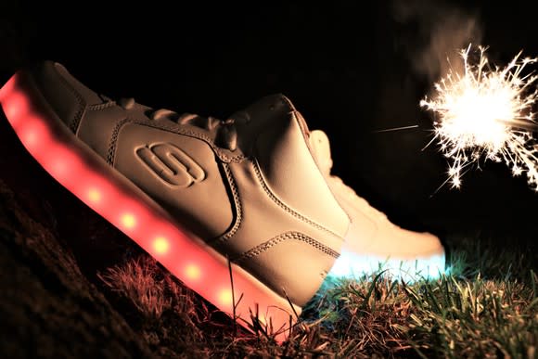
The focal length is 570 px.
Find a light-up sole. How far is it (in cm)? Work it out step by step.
Pixel: (389, 265)
Edge pixels: (333, 265), (443, 267)
Size in the image = √((443 − 333)² + (267 − 265)²) = 110 px
Actual size ≈ 9.5 cm
Distance = focal length × actual size ÷ size in the image = 570 × 9.5 ÷ 110 = 49.2 cm
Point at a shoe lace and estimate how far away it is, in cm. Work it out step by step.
Pixel: (194, 120)
Edge pixels: (118, 100), (236, 136)
Size in the image = √((236 − 118)² + (136 − 100)²) = 123 px
Actual size ≈ 9.9 cm
Distance = focal length × actual size ÷ size in the image = 570 × 9.9 ÷ 123 = 45.9 cm
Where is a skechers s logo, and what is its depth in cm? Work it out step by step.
Pixel: (171, 164)
Edge pixels: (138, 148), (203, 179)
Size in the image = √((203 − 138)² + (179 − 148)²) = 72 px
Actual size ≈ 5.4 cm
Distance = focal length × actual size ÷ size in the image = 570 × 5.4 ÷ 72 = 42.8 cm
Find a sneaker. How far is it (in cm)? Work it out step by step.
Pixel: (376, 234)
Edge pixels: (309, 139), (418, 278)
Size in the image = √((418 − 309)² + (278 − 139)²) = 177 px
Actual size ≈ 15.8 cm
Distance = focal length × actual size ÷ size in the image = 570 × 15.8 ÷ 177 = 50.9 cm
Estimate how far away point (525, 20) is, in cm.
58.0
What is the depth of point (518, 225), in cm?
59.1
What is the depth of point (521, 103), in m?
0.563
